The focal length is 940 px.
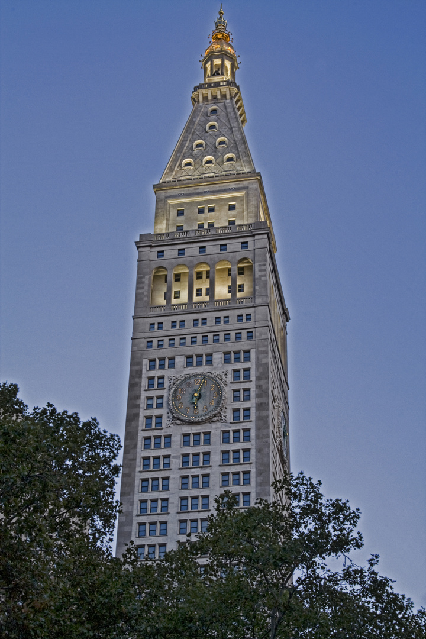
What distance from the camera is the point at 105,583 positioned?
1796 inches

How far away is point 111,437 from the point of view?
49.5 meters

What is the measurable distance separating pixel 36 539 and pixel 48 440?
4895 mm

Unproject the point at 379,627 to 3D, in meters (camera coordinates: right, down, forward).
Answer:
(8.15, 15.08, 46.09)

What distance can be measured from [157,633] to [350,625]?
9.37 metres

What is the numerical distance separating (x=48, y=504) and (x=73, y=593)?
4671mm

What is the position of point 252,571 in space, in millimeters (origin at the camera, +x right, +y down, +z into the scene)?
(2019, 12755, 47594)

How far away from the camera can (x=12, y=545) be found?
3978 cm

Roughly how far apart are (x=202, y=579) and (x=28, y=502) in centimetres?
1440

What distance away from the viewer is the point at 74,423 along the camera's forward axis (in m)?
48.0

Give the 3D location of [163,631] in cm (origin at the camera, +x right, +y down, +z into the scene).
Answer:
(-245, 1530, 4616)

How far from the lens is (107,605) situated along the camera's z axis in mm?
45594

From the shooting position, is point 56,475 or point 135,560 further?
point 135,560

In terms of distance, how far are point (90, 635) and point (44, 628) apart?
12.7 ft

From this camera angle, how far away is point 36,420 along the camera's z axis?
4700cm

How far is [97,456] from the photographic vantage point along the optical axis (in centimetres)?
4825

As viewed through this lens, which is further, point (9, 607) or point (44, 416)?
point (44, 416)

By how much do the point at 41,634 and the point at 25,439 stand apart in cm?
820

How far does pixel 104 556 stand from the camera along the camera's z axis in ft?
164

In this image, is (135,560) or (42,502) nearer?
(42,502)

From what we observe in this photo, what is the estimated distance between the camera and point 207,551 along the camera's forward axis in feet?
169
